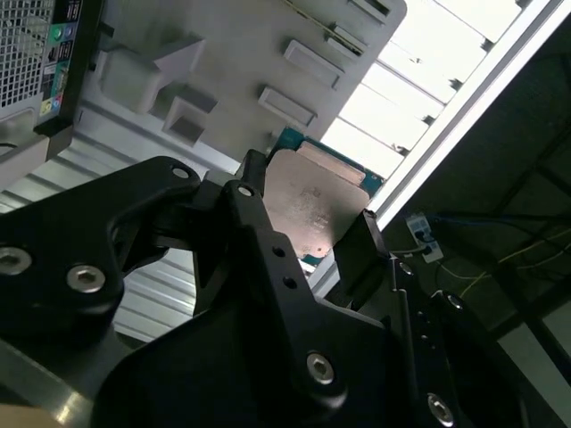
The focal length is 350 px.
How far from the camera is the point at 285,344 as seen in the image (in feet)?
0.20

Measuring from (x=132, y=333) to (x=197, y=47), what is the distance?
1.444ft

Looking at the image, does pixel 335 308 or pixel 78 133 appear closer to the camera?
pixel 335 308

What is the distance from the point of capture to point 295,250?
154 mm

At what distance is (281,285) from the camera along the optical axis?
75 millimetres

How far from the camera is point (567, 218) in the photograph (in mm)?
1312

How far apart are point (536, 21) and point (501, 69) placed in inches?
1.69

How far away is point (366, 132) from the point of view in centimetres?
36.3

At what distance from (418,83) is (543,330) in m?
1.21

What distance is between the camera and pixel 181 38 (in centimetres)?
31.8

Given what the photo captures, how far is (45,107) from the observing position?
0.32 m

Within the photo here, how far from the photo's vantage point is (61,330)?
5.5cm

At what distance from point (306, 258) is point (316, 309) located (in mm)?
83

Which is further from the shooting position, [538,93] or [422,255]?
[422,255]

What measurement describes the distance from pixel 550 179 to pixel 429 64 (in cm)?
120.7

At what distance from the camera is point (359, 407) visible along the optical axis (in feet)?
0.21

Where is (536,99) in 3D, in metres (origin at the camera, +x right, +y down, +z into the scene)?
(0.798, -0.357, 1.103)

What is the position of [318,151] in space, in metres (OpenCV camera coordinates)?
(0.013, -0.023, 0.133)

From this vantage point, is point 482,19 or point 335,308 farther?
point 482,19

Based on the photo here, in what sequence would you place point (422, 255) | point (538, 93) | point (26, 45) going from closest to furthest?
point (26, 45) → point (538, 93) → point (422, 255)

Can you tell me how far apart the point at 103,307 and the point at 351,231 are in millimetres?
107

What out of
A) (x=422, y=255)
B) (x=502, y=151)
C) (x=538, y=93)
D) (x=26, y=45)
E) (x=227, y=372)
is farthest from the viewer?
(x=422, y=255)

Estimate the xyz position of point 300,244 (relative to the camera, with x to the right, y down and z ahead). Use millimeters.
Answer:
(7, 14, 153)
